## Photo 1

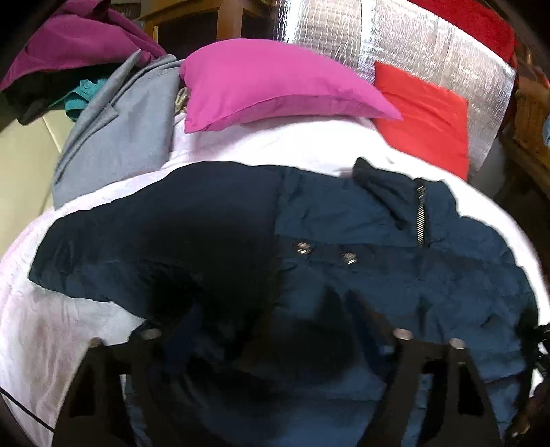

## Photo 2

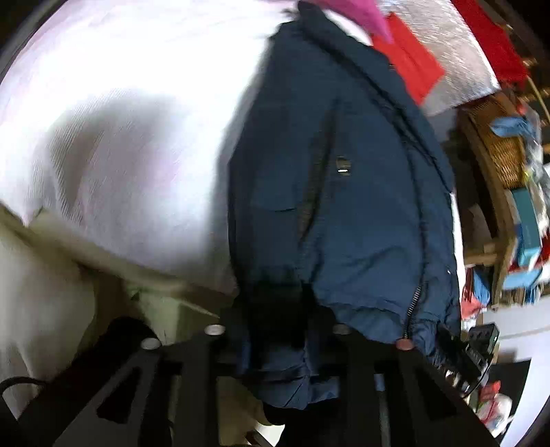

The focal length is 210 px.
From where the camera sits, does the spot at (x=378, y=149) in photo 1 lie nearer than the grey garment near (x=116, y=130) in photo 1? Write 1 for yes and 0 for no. 0
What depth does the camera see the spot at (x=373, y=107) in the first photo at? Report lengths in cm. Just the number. 37.4
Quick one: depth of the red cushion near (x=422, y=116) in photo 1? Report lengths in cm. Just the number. 52.2
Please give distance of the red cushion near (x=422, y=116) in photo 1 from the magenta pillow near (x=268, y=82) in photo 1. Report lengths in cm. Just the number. 61.0
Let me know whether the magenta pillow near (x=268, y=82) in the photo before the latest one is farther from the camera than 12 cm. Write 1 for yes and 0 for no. 1
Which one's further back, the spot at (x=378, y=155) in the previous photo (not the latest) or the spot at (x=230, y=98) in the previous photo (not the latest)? spot at (x=378, y=155) in the previous photo (not the latest)
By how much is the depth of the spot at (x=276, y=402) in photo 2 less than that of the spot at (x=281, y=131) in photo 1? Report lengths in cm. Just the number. 30.8
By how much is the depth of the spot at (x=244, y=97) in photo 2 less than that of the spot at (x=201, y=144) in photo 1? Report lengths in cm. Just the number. 26.8
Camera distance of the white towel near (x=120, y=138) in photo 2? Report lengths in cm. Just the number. 8.8
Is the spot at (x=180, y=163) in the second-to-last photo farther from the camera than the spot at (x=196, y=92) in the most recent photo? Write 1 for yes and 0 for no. 1
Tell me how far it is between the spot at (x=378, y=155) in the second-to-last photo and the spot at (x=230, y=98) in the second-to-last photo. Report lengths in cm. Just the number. 35.9
